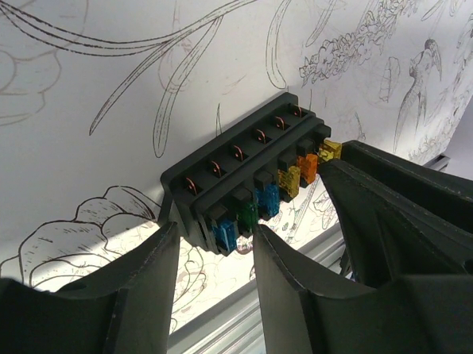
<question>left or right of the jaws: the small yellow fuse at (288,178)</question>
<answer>For the small yellow fuse at (288,178), it's right.</answer>
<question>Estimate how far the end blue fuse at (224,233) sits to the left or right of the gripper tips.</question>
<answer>Something like 0.009 m to the right.</answer>
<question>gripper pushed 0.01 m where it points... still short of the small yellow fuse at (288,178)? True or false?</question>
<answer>True</answer>
